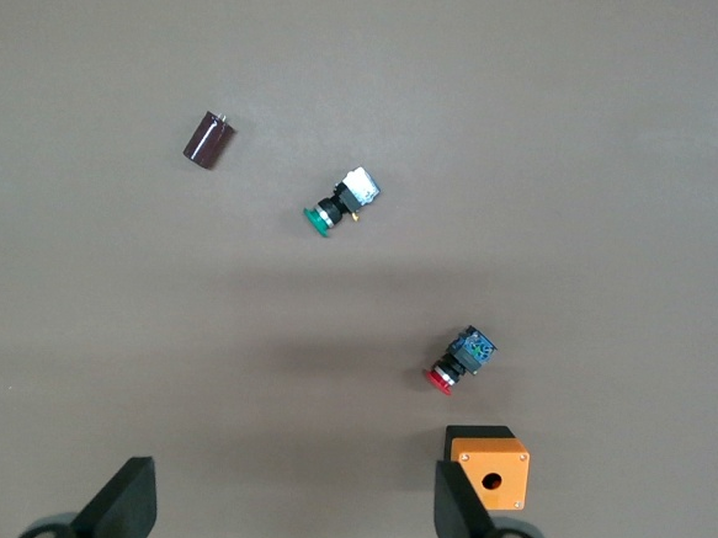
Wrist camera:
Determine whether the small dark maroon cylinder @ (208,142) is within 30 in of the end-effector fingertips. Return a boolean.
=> True
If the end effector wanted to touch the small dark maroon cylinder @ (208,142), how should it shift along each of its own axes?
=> 4.3 in left, 7.0 in up and 13.4 in forward
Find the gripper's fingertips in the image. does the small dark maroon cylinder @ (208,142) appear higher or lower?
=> Higher
